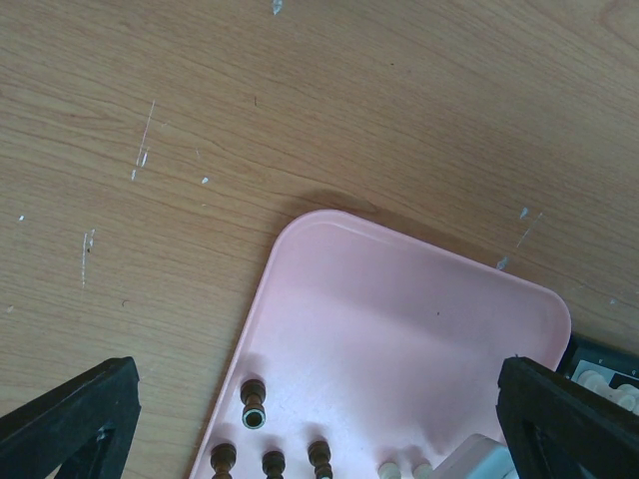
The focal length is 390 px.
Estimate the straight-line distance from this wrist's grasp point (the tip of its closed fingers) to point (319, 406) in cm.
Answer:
18.7

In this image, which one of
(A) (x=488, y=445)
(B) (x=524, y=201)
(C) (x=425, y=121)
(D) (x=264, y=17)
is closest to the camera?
(A) (x=488, y=445)

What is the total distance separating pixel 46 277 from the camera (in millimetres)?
226

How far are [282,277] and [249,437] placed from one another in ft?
0.37

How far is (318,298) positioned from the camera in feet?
0.82

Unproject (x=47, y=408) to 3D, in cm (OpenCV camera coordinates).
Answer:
(-4.6, 2.9, 6.7)

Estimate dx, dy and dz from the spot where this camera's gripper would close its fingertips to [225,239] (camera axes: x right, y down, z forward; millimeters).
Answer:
(-56, -36, 143)

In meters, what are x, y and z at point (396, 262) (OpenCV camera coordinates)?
(0.053, 0.014, 0.255)

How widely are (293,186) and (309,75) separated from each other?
0.07 meters

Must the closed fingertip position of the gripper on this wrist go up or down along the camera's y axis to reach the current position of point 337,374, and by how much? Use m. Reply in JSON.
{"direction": "down", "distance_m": 0.056}

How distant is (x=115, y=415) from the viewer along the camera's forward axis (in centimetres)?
8.5

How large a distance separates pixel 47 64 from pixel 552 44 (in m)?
0.30

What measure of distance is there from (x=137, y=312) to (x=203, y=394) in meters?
0.07

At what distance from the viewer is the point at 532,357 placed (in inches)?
11.25

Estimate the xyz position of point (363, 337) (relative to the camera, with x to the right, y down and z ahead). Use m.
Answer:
(0.032, 0.064, 0.262)

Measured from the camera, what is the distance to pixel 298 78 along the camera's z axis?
0.750 feet

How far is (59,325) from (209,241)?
0.335 feet

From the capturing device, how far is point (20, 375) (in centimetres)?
23.3

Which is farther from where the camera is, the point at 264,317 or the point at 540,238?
the point at 540,238

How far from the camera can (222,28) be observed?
0.714 ft

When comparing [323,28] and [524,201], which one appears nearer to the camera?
[323,28]

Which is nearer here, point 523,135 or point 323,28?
point 323,28

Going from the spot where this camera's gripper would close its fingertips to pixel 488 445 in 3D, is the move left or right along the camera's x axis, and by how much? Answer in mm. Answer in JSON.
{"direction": "right", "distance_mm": 79}

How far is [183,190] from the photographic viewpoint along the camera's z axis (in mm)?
229

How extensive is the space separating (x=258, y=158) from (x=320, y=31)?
0.269 feet

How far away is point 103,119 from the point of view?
0.709ft

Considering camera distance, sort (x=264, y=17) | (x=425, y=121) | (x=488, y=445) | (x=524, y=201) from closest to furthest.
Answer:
1. (x=488, y=445)
2. (x=264, y=17)
3. (x=425, y=121)
4. (x=524, y=201)
